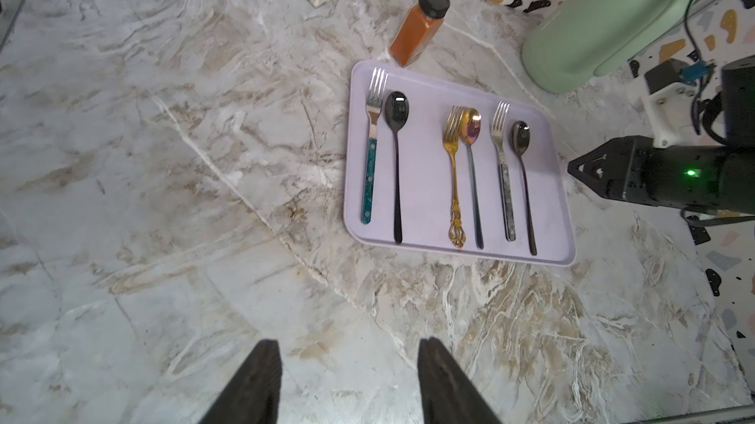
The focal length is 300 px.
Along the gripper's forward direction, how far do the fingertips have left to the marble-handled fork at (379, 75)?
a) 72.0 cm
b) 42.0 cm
b) 42.0 cm
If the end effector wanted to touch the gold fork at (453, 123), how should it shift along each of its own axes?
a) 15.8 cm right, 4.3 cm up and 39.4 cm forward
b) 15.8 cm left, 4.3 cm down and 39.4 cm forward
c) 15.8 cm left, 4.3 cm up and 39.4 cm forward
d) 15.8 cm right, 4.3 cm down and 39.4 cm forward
d) 15.8 cm right, 4.3 cm down and 39.4 cm forward
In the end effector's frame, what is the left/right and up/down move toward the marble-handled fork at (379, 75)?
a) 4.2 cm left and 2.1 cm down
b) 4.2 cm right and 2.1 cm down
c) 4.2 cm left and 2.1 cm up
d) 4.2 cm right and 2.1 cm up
d) 4.2 cm right and 2.1 cm up
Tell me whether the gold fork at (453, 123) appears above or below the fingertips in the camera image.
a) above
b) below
a) above
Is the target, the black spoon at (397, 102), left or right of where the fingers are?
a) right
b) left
a) right
